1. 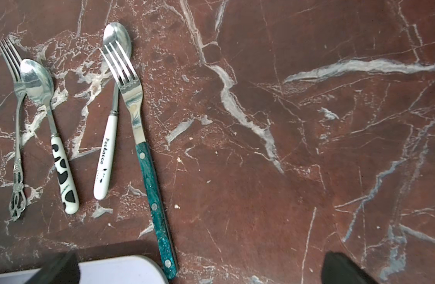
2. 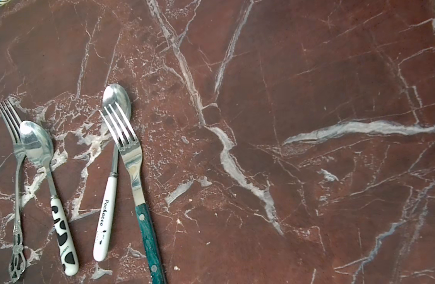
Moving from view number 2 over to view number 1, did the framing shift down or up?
Down
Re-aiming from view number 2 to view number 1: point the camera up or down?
Down
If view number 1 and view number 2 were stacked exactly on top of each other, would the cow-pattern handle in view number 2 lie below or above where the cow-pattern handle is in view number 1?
Below
